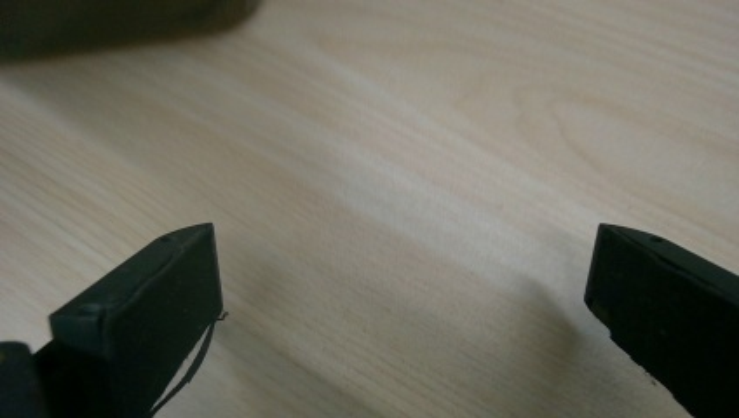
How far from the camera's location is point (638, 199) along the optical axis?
0.121 meters

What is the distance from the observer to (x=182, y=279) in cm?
6.9

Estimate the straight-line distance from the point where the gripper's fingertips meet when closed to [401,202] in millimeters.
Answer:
12

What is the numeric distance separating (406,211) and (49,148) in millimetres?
127

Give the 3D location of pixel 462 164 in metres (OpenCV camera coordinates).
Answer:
(0.032, -0.015, 0.127)

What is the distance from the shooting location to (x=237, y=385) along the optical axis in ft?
0.325

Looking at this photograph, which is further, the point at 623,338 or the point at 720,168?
the point at 720,168

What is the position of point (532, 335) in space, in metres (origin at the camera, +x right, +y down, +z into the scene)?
(0.045, 0.035, 0.104)

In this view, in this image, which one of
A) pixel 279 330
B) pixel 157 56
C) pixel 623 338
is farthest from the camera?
pixel 157 56

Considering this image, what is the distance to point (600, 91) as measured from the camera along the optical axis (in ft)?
0.459

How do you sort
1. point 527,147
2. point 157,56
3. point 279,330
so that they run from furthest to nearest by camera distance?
point 157,56 > point 527,147 > point 279,330

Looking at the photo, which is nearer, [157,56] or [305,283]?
[305,283]

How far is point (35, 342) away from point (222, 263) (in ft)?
0.159

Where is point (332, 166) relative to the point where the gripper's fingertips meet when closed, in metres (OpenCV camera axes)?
(-0.021, -0.021, 0.015)

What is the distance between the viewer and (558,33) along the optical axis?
15.2cm

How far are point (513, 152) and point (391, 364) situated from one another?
80 mm

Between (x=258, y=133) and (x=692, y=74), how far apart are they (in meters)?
0.164

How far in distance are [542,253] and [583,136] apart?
0.157 feet

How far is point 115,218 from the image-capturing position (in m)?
0.120

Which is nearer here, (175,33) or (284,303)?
(284,303)

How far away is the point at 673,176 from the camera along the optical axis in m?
0.124

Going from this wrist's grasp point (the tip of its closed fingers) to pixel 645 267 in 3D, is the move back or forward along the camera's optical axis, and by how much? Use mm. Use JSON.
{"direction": "back", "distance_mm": 42}

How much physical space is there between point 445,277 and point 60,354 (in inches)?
3.45

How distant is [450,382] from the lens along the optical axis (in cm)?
9.9

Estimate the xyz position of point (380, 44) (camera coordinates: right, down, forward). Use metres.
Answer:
(0.005, -0.066, 0.151)

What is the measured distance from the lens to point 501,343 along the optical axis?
0.338 feet

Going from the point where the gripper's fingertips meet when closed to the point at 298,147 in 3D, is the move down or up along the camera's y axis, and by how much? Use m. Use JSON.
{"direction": "up", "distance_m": 0.028}
